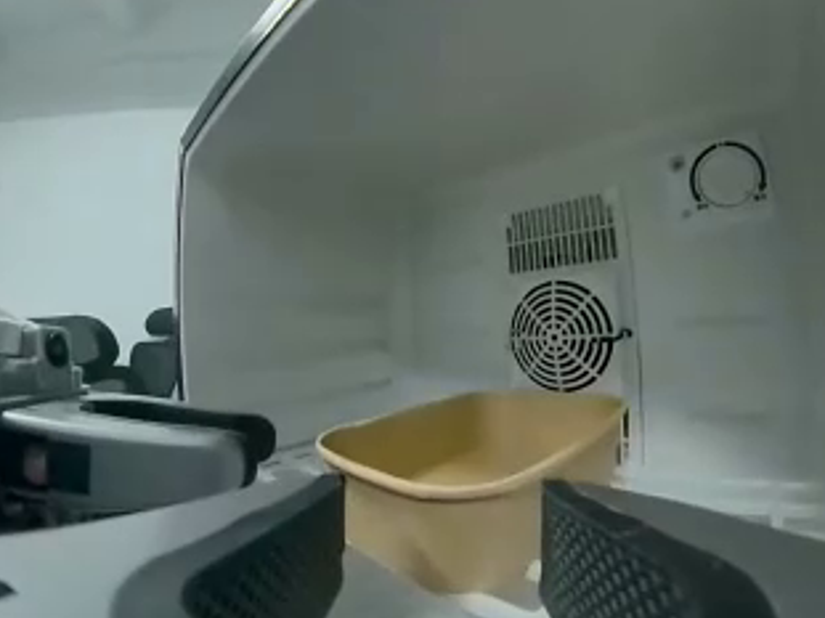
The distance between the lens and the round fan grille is 27.5 centimeters.
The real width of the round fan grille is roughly 8.0 centimeters.
